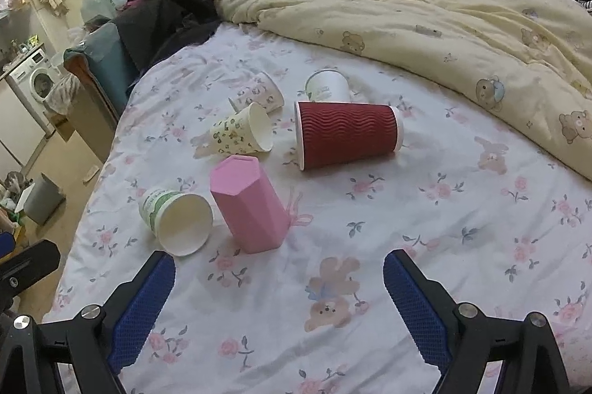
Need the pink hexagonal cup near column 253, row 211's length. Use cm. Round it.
10 cm
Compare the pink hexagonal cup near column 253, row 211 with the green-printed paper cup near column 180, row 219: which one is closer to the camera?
the pink hexagonal cup
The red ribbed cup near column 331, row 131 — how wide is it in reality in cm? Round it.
7 cm
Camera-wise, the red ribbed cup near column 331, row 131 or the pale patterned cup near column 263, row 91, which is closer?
the red ribbed cup
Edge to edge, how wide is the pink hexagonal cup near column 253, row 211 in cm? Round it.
5 cm
